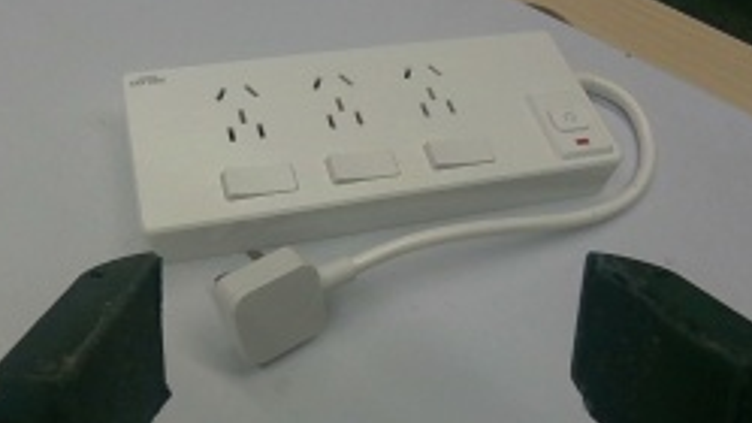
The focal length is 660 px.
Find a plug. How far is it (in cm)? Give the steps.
Position in the image: (270, 294)
Endpoints: (228, 327), (322, 280)
Apparent size = √((322 − 228)² + (327 − 280)²) = 105 px
Real size ≈ 3.9 cm
Depth = focal length × real size ÷ apparent size = 660 × 3.9 ÷ 105 = 24.5 cm
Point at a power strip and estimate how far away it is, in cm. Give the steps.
Position in the image: (303, 146)
Endpoints: (136, 168), (592, 111)
Apparent size = √((592 − 136)² + (168 − 111)²) = 460 px
Real size ≈ 20.5 cm
Depth = focal length × real size ÷ apparent size = 660 × 20.5 ÷ 460 = 29.4 cm
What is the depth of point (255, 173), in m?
0.268
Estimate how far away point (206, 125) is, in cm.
28.0
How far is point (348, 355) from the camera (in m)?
0.259
